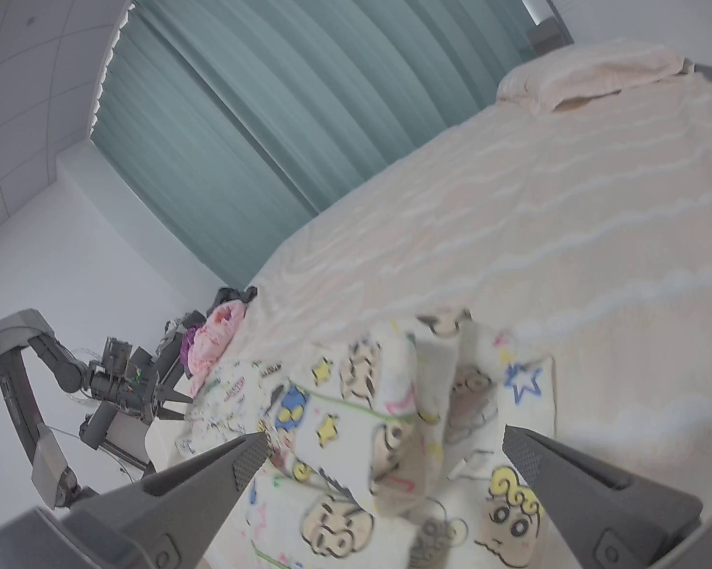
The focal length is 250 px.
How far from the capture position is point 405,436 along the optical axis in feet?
0.325

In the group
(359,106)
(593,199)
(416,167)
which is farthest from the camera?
(359,106)

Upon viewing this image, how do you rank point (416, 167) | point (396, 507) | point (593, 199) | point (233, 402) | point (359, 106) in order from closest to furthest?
point (396, 507), point (593, 199), point (233, 402), point (416, 167), point (359, 106)

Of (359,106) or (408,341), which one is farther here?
(359,106)

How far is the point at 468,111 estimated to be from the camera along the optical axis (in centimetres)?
115.3

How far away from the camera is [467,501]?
93 mm

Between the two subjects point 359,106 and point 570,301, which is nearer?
point 570,301

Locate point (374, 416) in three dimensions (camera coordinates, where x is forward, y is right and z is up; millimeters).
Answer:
(113, 8, -65)

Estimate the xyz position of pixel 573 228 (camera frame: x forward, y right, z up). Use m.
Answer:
(0.174, 0.192, 0.056)

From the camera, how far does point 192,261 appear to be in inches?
95.72

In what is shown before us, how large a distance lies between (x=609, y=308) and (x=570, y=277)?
0.139ft

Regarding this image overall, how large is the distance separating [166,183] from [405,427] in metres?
2.746

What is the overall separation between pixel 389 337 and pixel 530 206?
23.4 centimetres

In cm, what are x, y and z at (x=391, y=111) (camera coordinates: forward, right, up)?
(127.6, 18.5, 98.6)

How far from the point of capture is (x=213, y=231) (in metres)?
2.189

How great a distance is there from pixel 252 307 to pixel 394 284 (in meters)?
0.661

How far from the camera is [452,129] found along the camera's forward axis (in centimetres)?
93.8

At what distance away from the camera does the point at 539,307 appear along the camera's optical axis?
15.2 centimetres

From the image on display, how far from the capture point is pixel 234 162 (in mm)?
1712

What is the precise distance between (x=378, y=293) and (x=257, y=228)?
2005 millimetres

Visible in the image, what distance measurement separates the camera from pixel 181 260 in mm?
2344

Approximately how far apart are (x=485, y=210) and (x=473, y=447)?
27.9 centimetres

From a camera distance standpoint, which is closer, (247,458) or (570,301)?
(247,458)
